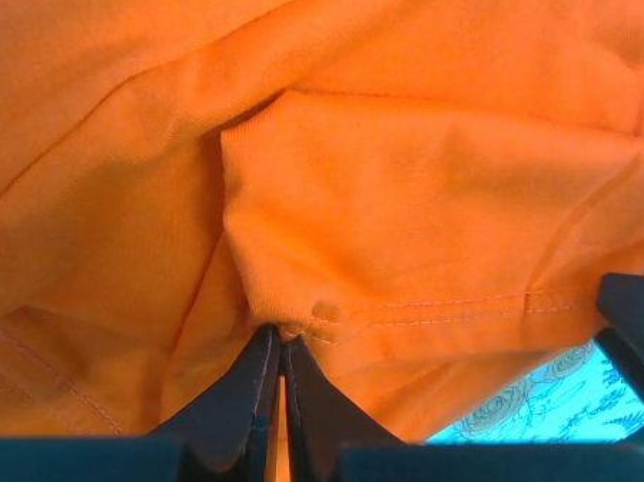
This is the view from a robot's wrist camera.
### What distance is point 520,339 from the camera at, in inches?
7.2 in.

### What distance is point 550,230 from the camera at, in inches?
6.8 in.

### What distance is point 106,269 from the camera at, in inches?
4.8 in.

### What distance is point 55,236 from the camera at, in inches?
4.1 in.

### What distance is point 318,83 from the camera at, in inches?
4.8 in.

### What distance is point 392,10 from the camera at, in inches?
4.7 in.

